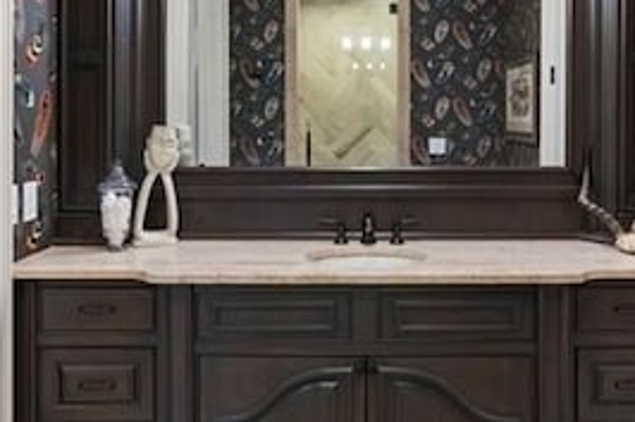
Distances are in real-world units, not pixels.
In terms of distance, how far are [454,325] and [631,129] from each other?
3.20ft

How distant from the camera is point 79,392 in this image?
2810 millimetres

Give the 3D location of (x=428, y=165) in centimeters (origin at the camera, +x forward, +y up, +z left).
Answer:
(323, 17, -40)

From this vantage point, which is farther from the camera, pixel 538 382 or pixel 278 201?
pixel 278 201

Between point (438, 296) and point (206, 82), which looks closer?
point (438, 296)

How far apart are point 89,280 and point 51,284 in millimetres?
126

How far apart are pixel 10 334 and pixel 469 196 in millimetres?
1561

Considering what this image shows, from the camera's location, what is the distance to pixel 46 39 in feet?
9.93

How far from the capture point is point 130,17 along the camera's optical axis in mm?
3180

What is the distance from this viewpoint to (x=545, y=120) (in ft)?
10.4

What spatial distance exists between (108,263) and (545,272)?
4.29 ft

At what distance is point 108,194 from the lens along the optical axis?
302cm

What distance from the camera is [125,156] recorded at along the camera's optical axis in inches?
126

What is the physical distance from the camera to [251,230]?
3.29m

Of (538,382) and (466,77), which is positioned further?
(466,77)

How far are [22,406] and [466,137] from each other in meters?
1.69

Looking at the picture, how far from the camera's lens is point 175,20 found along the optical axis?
325 cm

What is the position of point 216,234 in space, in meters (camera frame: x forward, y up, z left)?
(3.28, -0.08, 0.36)

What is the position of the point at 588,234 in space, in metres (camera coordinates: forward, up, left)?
(3.15, -0.08, -0.96)

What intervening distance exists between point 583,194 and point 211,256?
1.30 metres

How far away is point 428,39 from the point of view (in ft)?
10.5
